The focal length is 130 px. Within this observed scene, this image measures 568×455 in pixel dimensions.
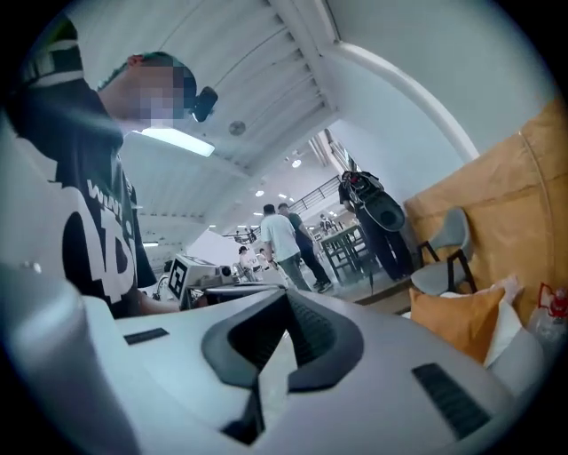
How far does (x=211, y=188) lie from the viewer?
2525mm

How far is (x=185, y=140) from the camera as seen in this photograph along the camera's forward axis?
1093mm

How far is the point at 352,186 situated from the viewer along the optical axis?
1399mm

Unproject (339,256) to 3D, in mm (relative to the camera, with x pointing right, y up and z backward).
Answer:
(1023, -643, -2408)

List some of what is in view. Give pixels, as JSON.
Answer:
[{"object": "cushion", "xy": [458, 320]}]

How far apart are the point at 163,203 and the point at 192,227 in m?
1.477

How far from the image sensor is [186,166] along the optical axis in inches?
68.51

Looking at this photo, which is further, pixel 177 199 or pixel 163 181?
pixel 177 199

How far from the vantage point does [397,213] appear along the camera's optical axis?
46.60 inches

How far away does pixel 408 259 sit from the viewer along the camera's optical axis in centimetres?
120.7

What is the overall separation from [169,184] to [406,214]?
3673 mm

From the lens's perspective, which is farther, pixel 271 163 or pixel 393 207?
pixel 271 163

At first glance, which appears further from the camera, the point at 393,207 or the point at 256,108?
the point at 256,108

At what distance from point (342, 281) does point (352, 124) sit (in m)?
2.529

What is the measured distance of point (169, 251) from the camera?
11.646ft

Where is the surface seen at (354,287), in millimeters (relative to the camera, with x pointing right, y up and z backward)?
(997, -941, -1706)

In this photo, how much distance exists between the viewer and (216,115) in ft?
4.234

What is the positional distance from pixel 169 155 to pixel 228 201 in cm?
148.6
